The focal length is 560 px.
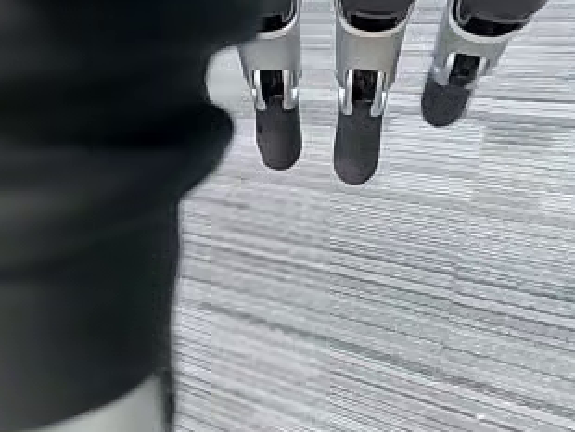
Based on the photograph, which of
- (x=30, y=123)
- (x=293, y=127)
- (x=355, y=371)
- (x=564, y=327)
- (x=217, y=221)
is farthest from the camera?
(x=217, y=221)

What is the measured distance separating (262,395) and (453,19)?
1.791ft

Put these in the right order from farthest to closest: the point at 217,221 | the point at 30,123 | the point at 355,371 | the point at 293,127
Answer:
the point at 217,221 > the point at 355,371 > the point at 293,127 > the point at 30,123

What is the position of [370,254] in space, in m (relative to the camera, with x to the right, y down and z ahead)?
(0.084, 0.039, 0.567)

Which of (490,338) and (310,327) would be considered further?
(310,327)

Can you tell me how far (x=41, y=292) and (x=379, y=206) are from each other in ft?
1.745

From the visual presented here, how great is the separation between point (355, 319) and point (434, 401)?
106 millimetres

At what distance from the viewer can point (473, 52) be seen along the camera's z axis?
0.135 m

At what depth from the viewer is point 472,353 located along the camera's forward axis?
50.2 cm

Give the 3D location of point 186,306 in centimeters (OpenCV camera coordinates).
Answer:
(-12.1, 10.8, 68.5)

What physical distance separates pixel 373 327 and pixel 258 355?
140 millimetres

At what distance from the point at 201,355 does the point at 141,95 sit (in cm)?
64.0

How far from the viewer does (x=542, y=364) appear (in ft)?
1.544

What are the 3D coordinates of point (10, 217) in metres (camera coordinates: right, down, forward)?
(-0.023, 0.000, 0.048)

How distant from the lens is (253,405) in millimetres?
615

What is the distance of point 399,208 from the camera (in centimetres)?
55.8

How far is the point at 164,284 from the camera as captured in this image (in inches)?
2.51

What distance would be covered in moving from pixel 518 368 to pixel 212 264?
0.355m

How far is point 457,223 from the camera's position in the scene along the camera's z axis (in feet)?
1.725

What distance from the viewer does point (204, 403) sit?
0.649 metres

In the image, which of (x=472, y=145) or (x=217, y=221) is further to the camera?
(x=217, y=221)

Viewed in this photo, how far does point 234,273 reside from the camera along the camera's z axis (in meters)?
0.655

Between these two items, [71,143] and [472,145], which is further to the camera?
[472,145]
